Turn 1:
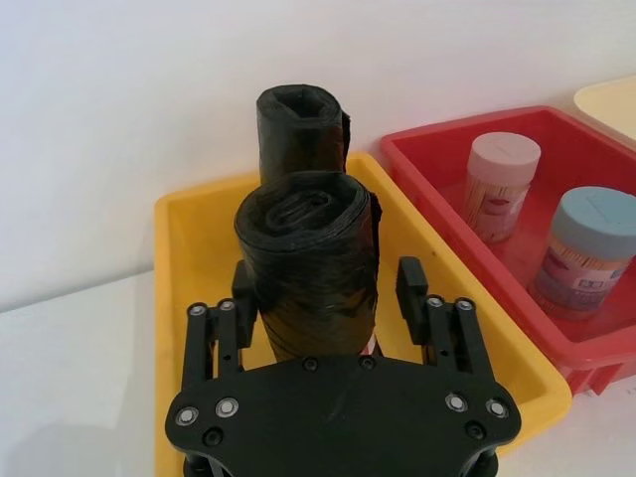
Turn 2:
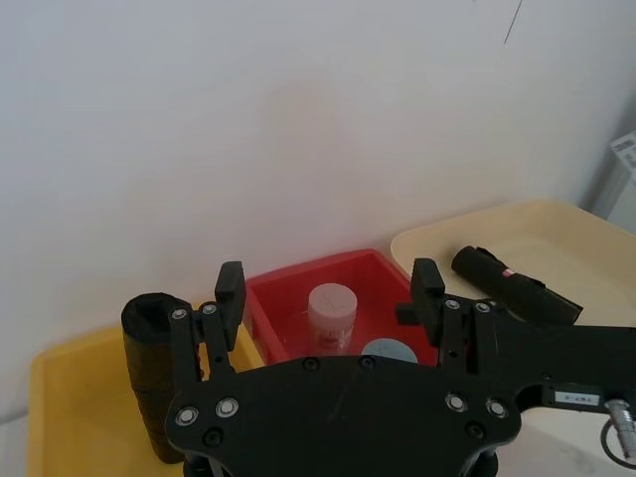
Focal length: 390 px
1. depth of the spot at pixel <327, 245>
48.6 centimeters
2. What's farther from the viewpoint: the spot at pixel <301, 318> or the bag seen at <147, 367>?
the spot at pixel <301, 318>
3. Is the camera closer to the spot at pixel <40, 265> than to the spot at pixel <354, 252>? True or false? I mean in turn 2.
true
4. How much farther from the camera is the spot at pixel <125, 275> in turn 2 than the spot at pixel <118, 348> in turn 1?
6.0 centimeters
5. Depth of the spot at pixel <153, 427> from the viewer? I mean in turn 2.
30.4 centimeters
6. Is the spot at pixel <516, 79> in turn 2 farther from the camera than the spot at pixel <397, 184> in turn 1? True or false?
true
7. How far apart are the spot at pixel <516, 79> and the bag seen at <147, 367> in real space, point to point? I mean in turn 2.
54.1 centimeters
